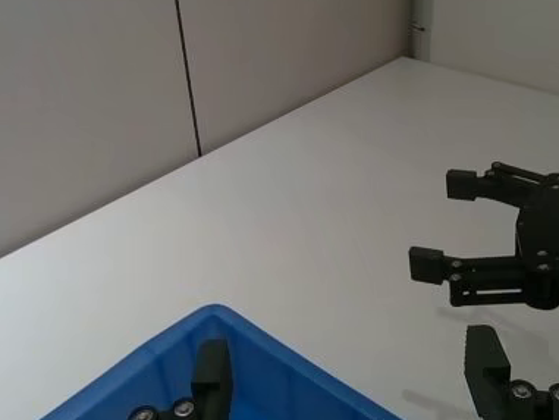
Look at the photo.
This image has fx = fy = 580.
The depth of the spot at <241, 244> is 52 cm.
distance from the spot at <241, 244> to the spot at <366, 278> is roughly 12 cm
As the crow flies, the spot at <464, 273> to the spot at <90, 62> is 40 cm.
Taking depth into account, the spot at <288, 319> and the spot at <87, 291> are 16 cm apart.
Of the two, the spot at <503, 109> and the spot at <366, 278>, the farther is the spot at <503, 109>.
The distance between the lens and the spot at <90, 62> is 52 cm.
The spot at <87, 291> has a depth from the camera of 48 cm.
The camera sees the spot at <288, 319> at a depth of 44 cm.
